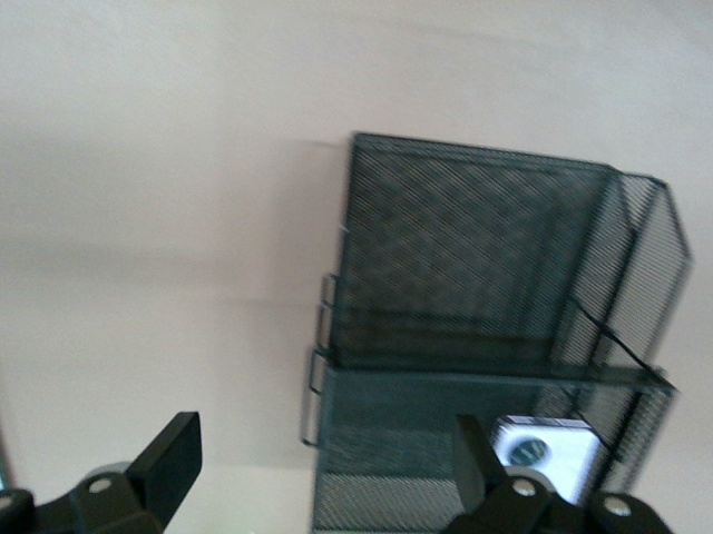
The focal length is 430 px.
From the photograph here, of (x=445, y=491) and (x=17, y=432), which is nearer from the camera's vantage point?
(x=445, y=491)

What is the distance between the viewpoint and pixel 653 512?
9.6cm

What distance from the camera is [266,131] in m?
0.370

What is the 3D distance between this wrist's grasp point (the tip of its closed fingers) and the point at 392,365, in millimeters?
126

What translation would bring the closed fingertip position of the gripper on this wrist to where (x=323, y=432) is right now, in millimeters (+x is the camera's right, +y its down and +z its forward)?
(-16, 61, 154)

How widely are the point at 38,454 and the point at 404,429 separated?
0.417 metres

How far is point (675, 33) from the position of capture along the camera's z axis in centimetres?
35.8

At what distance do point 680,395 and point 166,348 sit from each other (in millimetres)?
579

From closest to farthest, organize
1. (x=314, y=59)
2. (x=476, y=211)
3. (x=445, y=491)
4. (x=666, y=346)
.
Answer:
(x=314, y=59)
(x=476, y=211)
(x=445, y=491)
(x=666, y=346)

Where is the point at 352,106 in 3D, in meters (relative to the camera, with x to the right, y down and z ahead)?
(-0.006, -0.139, 0.366)

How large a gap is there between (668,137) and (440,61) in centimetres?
22.3

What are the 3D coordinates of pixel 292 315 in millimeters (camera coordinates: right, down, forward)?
(-68, 47, 436)

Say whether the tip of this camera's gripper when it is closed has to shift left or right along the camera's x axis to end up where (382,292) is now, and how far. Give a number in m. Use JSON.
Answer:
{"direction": "right", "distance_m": 0.034}

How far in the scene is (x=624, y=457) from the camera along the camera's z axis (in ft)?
1.124

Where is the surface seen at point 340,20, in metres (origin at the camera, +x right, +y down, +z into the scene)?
(-0.015, -0.199, 0.342)

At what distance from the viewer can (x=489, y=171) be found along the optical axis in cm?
39.0

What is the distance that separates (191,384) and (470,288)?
31.1 centimetres

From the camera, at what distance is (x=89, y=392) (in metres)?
0.458

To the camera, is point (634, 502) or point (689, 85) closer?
point (634, 502)

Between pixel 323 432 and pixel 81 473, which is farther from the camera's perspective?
pixel 81 473

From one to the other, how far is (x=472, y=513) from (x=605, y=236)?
1.223 ft

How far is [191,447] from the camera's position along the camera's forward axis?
0.142m

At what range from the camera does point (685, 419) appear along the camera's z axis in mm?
510

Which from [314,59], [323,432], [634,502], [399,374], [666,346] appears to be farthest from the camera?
[666,346]

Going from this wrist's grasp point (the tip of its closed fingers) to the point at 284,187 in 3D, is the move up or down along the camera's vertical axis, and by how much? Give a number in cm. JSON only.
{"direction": "up", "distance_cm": 13.3}

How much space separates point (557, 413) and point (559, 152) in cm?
26.2

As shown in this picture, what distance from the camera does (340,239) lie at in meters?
0.409
